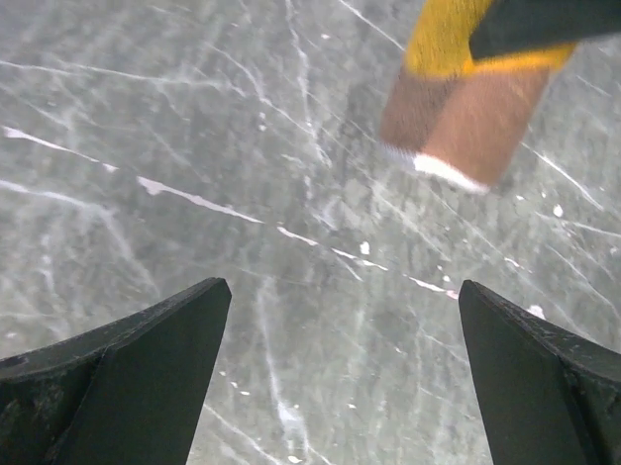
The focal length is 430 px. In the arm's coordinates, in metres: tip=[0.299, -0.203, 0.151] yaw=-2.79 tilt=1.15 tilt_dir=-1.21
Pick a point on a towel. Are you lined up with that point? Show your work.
Towel: at (464, 101)
Spot straight below the gripper: (357, 321)
Offset right in the picture ≈ 0.056 m
Offset up in the picture ≈ 0.100 m
Picture right, in the arm's axes = (cos(yaw), sin(yaw)) = (cos(-2.79), sin(-2.79)) = (-0.939, -0.344)
Picture up, in the arm's axes = (-sin(yaw), cos(yaw)) = (0.344, -0.939)
Move = offset right × picture right + offset up × picture up = 0.056 × (-0.939, -0.344) + 0.100 × (0.344, -0.939) = (-0.018, -0.113) m
Goal = tip + move = (0.299, -0.203) + (-0.018, -0.113) = (0.281, -0.316) m
Length of the move = √((-0.018)² + (-0.113)²) = 0.114 m
Lined up (within 0.02 m)? 0.114 ≥ 0.02, so no
